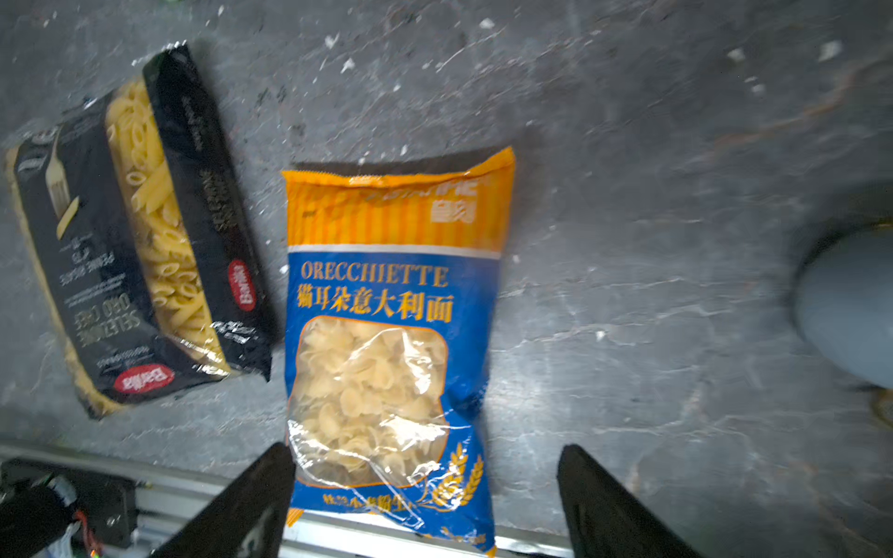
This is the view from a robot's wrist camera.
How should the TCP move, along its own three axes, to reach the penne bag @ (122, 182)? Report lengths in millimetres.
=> Left by 235 mm, then up by 41 mm, then forward by 190 mm
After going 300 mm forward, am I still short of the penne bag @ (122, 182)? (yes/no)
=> No
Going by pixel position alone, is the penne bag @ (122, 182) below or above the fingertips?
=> Above
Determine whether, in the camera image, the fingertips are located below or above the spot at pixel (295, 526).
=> Above
